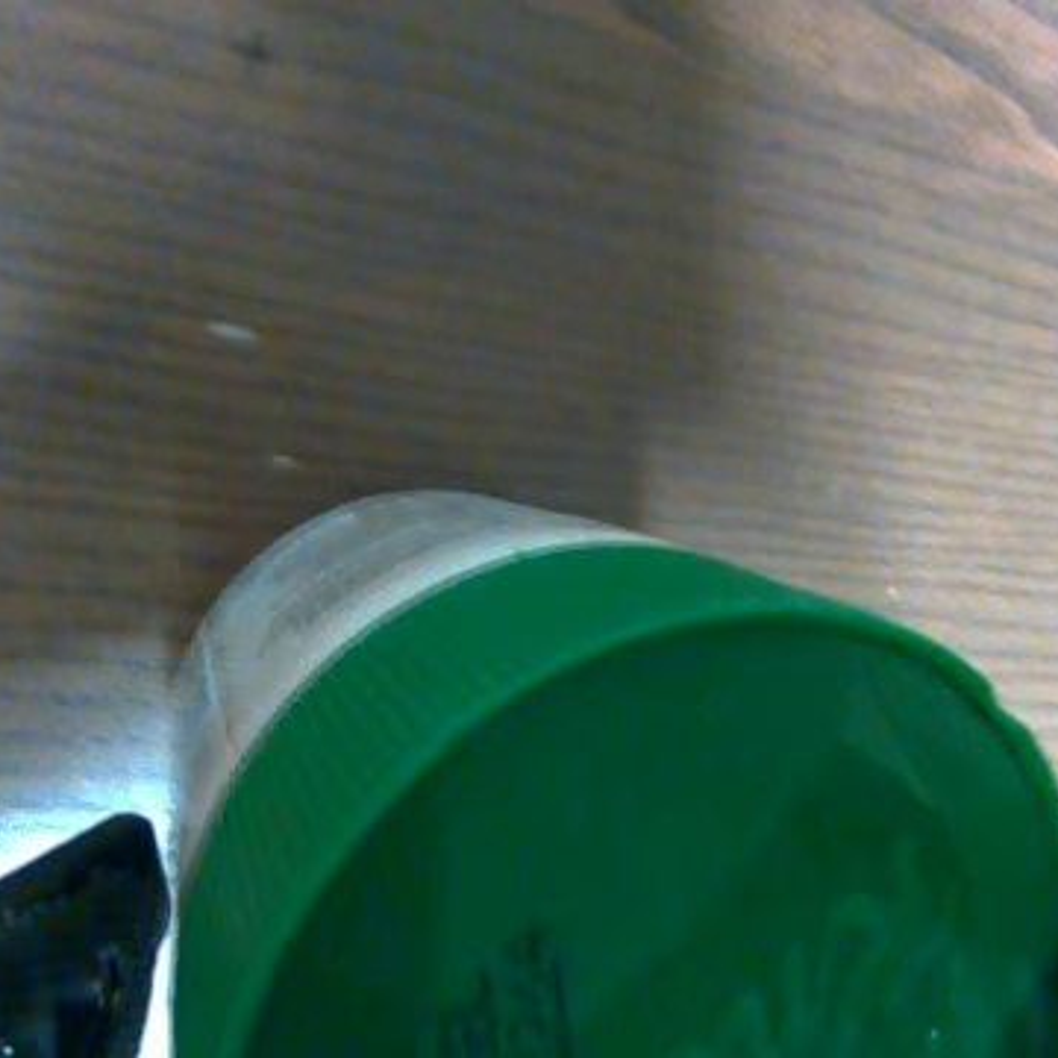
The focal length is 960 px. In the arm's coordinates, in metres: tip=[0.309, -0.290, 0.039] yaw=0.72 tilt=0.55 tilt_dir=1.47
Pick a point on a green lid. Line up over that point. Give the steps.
Green lid: pixel (645, 818)
Going straight down, the gripper lands at: (554, 867)
Offset right in the picture ≈ -0.007 m (as if seen from straight overhead; perspective puts the point's pixel right of the landing spot)
Offset up in the picture ≈ 0.017 m
Picture right, in the arm's axes = (cos(yaw), sin(yaw)) = (cos(0.72), sin(0.72)) = (0.752, 0.659)
Picture up, in the arm's axes = (-sin(yaw), cos(yaw)) = (-0.659, 0.752)
Move = offset right * picture right + offset up * picture up = -0.007 * (0.752, 0.659) + 0.017 * (-0.659, 0.752) = (-0.016, 0.008) m
Target = tip + move = (0.309, -0.290) + (-0.016, 0.008) = (0.293, -0.282) m
Distance to move = sqrt((-0.016)^2 + 0.008^2) = 0.018 m
Lined up to begin with (within 0.02 m)? 0.018 < 0.02, so yes
